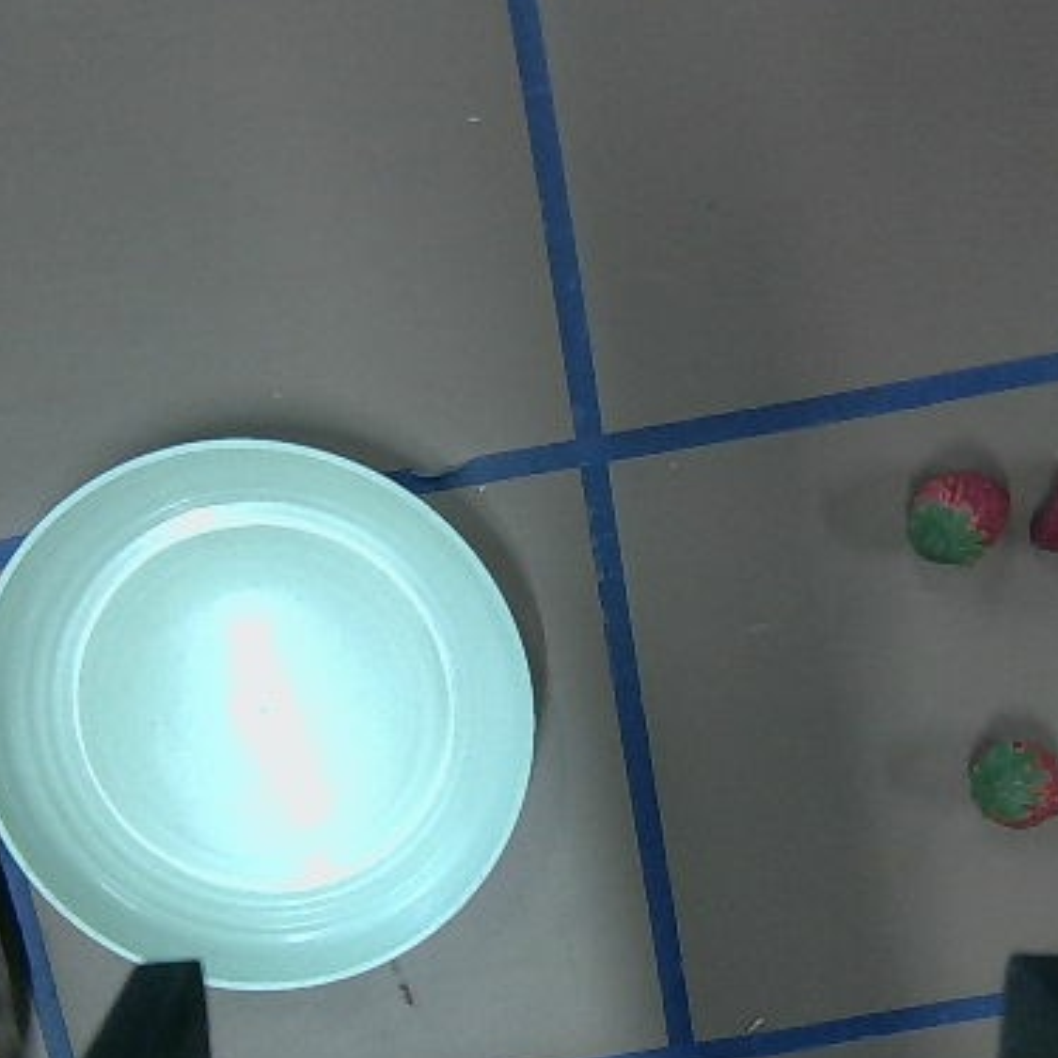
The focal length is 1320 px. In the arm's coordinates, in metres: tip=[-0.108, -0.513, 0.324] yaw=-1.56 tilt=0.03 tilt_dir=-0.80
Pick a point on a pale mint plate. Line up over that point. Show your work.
Pale mint plate: at (249, 709)
Where the gripper would land: (541, 607)
Offset right in the picture: about -0.105 m
Offset up in the picture: about -0.034 m
Picture right, in the arm's axes = (cos(yaw), sin(yaw)) = (cos(-1.56), sin(-1.56)) = (0.011, -1.000)
Picture up, in the arm's axes = (-sin(yaw), cos(yaw)) = (1.000, 0.011)
Move = offset right * picture right + offset up * picture up = -0.105 * (0.011, -1.000) + (-0.034) * (1.000, 0.011) = (-0.035, 0.105) m
New position = tip + move = (-0.108, -0.513) + (-0.035, 0.105) = (-0.143, -0.408) m
Distance to move = sqrt((-0.035)^2 + 0.105^2) = 0.111 m
Lined up to begin with (within 0.02 m)? 0.111 >= 0.02, so no
